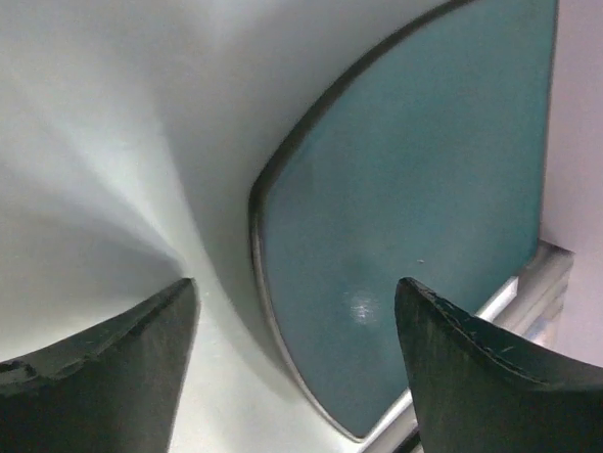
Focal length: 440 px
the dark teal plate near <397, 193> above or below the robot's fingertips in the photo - Above.
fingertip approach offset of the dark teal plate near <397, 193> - 5.1 centimeters.
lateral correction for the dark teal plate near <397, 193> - Right: 4.4 centimeters.
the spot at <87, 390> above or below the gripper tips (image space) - Below.
